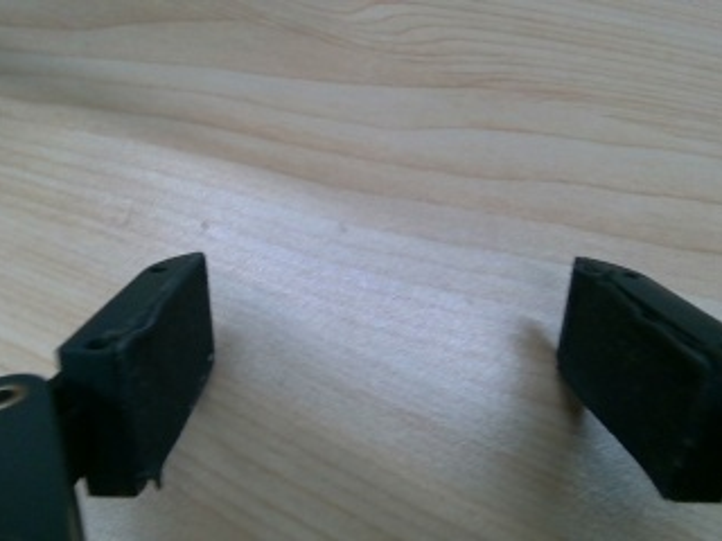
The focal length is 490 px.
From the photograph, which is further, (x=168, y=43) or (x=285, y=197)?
(x=168, y=43)

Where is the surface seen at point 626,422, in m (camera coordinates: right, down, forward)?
(0.040, 0.023, 0.074)

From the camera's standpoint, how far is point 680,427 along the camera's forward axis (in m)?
0.065

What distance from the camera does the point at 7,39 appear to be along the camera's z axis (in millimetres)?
147

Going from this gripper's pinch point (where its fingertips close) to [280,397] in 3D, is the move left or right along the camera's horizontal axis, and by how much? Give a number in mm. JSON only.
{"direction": "left", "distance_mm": 22}

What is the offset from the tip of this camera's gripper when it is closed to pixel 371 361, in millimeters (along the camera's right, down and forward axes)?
(-3, 13, -9)

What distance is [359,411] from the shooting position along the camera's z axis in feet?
0.322

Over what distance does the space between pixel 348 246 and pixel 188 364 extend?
1.93 inches

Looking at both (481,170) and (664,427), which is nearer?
(664,427)

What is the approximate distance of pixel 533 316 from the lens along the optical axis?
10.9 centimetres

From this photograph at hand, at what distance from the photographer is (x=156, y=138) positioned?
5.12 inches

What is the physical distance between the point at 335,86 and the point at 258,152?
32mm

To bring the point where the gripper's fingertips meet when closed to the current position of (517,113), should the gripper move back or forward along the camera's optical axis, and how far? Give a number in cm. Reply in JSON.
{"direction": "forward", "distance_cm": 2.6}

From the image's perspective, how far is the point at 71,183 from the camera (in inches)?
4.82

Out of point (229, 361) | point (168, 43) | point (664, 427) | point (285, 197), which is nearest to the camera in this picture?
point (664, 427)

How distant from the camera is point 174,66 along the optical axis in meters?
0.143

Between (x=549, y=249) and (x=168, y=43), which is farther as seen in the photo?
(x=168, y=43)

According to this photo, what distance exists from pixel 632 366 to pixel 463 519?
0.041 metres

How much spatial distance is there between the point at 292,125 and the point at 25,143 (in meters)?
0.072

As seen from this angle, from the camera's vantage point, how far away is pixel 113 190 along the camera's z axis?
0.122 metres

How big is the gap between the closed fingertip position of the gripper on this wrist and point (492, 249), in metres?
0.029

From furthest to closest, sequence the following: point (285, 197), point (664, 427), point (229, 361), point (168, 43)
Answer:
1. point (168, 43)
2. point (285, 197)
3. point (229, 361)
4. point (664, 427)

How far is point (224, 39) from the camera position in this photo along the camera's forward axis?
15.0cm

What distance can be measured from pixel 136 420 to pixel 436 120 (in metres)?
0.107

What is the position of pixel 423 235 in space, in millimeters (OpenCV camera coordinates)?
(15, -8, 118)

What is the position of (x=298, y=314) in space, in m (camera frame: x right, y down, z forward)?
(-0.014, 0.010, 0.108)

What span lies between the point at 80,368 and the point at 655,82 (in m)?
0.164
